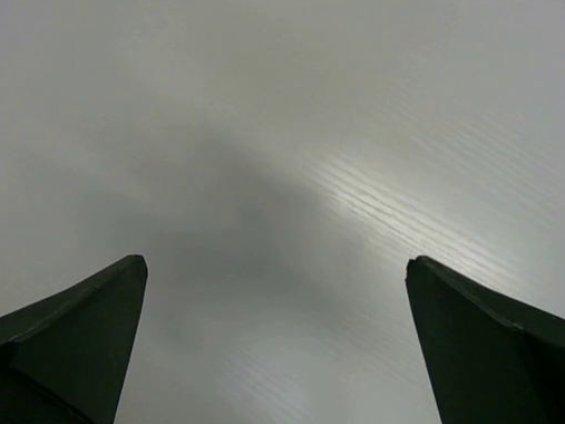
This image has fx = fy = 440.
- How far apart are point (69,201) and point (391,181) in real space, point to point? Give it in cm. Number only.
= 21.4
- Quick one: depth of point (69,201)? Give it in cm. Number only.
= 29.3
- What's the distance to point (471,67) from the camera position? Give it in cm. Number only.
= 27.4
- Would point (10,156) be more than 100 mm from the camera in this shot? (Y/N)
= Y
